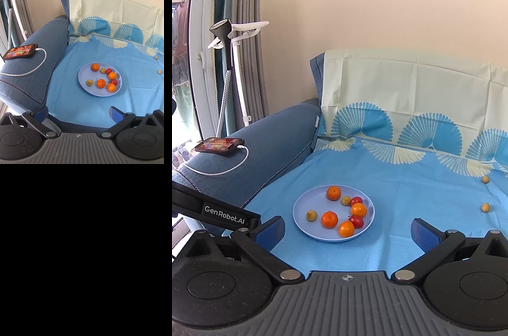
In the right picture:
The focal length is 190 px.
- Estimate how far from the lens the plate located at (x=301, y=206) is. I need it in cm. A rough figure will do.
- 47 cm.
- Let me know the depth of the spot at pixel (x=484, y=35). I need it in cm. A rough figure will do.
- 50 cm.
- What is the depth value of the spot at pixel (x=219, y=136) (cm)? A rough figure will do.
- 78 cm.
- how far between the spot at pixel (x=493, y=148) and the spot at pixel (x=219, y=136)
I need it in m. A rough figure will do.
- 1.19 m.
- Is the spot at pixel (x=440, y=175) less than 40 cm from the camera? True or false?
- False.
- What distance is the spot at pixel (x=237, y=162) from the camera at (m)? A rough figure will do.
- 0.42 m.
